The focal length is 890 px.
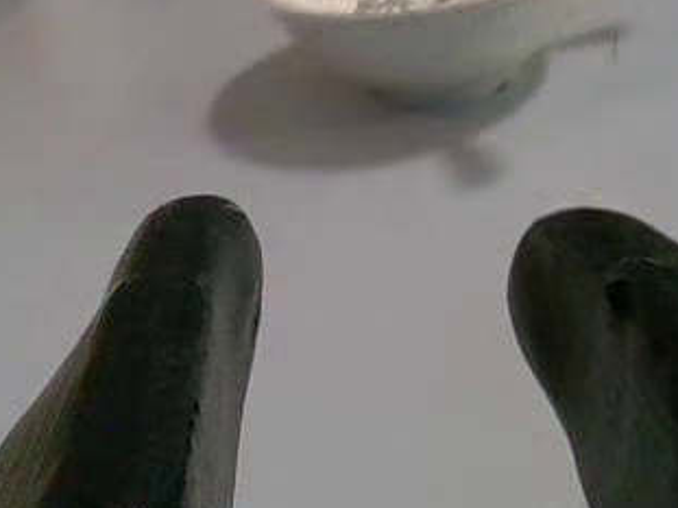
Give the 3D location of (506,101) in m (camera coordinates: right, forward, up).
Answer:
(0.068, 0.354, 0.062)

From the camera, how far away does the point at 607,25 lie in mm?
391

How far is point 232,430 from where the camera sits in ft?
0.267

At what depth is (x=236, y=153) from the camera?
368 mm

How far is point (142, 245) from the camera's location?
0.088 meters

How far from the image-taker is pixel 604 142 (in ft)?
1.033

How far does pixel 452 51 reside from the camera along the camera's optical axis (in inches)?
12.52

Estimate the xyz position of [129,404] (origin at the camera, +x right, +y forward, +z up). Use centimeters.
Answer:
(-1.5, 6.2, -1.0)

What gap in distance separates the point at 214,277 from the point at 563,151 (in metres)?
0.255

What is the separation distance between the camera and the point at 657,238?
0.283 feet

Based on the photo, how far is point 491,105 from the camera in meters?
0.354

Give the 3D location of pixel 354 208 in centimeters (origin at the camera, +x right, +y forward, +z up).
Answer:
(0.6, 31.4, 1.6)

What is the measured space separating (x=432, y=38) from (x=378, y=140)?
54 mm

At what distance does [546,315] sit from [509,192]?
0.694 ft

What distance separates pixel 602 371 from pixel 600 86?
0.290 meters

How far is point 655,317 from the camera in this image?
7.3 centimetres
